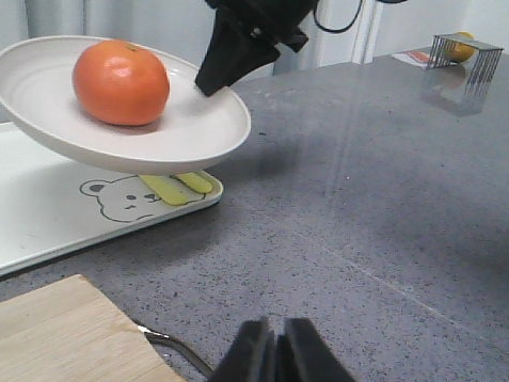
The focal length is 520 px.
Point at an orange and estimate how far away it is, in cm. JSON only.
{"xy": [121, 84], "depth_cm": 39.3}
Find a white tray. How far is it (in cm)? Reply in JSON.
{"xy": [16, 205], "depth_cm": 49.0}
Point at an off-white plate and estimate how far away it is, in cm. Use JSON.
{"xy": [200, 128], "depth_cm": 46.4}
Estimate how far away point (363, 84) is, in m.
1.037
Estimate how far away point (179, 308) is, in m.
0.406
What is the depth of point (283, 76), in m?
1.010
